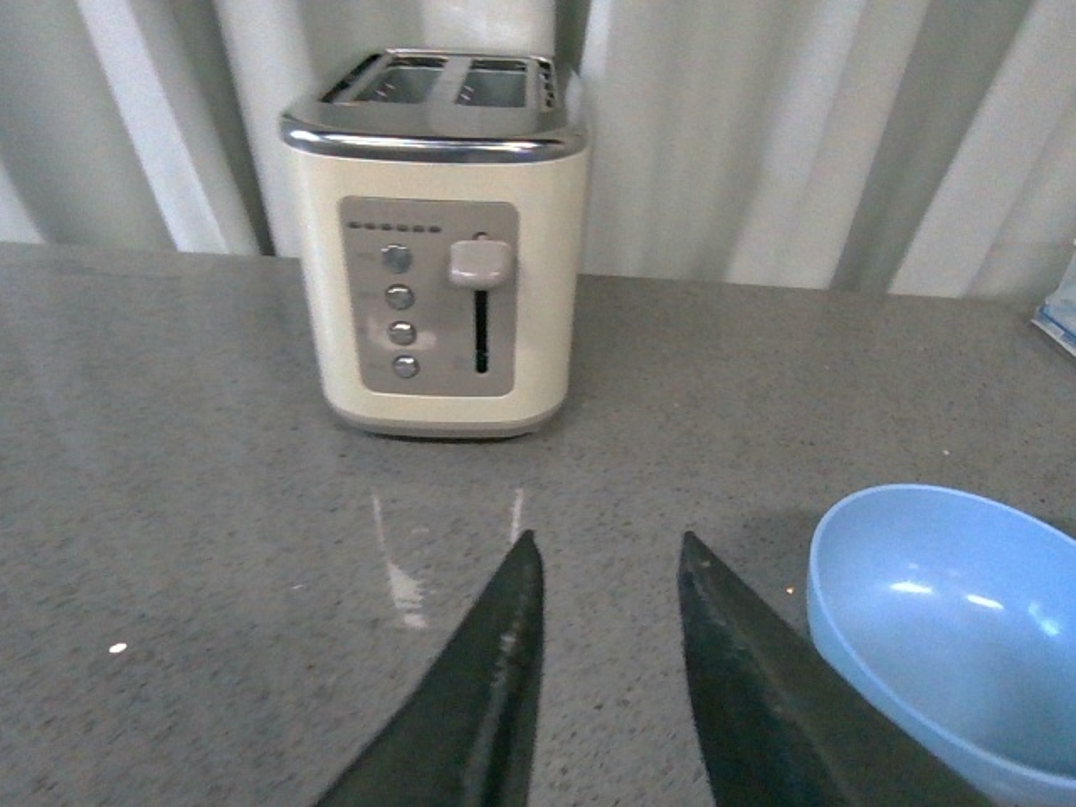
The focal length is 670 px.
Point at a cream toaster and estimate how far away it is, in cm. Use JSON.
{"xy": [439, 160], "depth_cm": 30.2}
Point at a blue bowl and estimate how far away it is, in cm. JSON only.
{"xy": [944, 592], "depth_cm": 30.9}
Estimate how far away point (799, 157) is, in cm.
53.3
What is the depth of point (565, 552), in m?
0.34
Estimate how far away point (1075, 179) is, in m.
0.56
